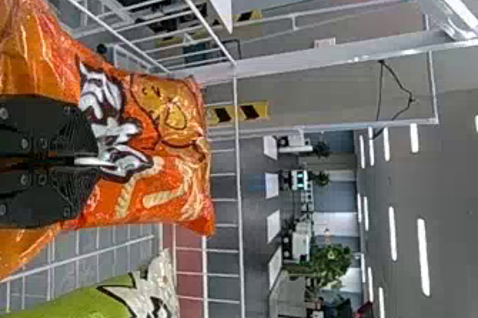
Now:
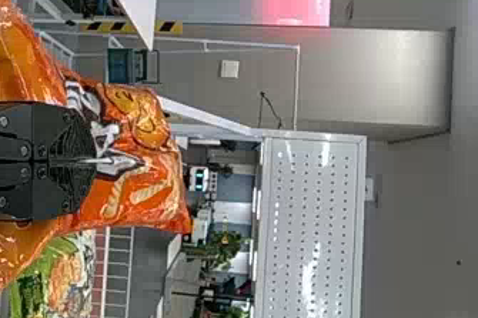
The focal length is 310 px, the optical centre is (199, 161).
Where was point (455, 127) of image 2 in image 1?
out of view
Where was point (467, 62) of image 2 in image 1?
out of view
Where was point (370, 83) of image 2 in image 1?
out of view
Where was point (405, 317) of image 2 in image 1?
out of view
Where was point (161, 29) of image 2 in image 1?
[240, 19]
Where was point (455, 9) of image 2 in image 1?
out of view
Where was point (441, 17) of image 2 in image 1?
out of view
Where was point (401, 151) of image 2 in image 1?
out of view
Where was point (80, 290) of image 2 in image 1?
out of view
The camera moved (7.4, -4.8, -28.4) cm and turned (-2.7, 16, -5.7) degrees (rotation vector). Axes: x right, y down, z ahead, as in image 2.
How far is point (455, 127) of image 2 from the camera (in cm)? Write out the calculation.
Match in image 1: out of view, so can't triangulate
Estimated depth ≈ 202.8 cm
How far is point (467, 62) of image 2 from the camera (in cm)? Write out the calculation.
Match in image 1: out of view, so can't triangulate
Estimated depth ≈ 196.7 cm
